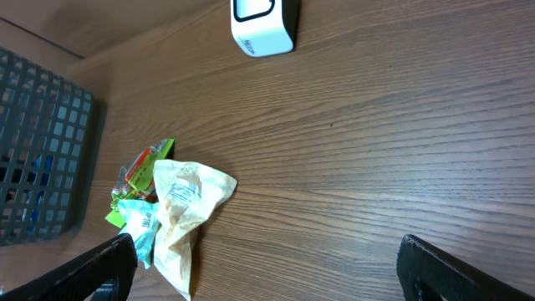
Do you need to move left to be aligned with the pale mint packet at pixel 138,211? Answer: yep
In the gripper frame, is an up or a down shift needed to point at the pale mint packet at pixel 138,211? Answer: Move down.
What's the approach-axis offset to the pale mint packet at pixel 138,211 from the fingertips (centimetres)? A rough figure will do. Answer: Estimated 28 cm.
